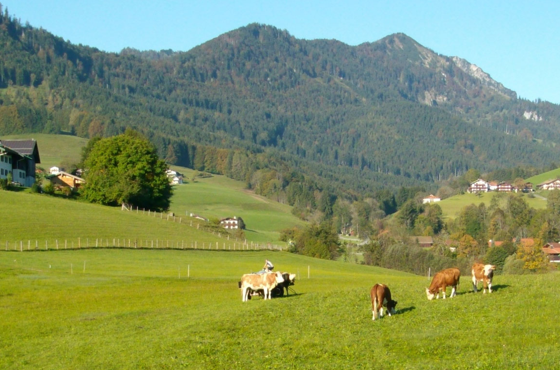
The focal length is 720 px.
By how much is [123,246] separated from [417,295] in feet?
165

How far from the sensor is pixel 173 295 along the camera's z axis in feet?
124

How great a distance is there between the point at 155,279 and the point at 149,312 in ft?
64.2

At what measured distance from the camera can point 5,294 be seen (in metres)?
40.6

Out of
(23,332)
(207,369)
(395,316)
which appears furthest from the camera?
(23,332)

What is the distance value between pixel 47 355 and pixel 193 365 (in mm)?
5988

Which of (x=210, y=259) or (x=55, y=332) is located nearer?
(x=55, y=332)

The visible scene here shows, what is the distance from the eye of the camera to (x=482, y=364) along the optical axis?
17000 millimetres

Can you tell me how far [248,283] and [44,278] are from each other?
68.9 feet

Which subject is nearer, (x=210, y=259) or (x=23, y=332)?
(x=23, y=332)

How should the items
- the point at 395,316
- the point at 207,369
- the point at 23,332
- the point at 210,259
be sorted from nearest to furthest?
the point at 207,369
the point at 395,316
the point at 23,332
the point at 210,259

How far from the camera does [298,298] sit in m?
29.0

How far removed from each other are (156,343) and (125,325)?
15.2ft

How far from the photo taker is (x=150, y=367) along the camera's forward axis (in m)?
20.0

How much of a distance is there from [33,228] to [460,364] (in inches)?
2558

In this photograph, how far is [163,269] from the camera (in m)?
59.5

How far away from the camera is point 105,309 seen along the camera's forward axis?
33.2m

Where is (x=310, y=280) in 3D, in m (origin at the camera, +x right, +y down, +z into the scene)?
(2.18, 6.91, 51.67)

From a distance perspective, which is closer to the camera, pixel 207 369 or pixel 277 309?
pixel 207 369

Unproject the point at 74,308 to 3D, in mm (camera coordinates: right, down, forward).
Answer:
(-9736, 5865, 34015)

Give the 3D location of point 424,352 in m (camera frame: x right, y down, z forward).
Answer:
(3.74, 4.35, 18.47)

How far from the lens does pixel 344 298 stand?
27.1 meters

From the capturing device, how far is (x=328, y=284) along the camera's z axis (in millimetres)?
47798
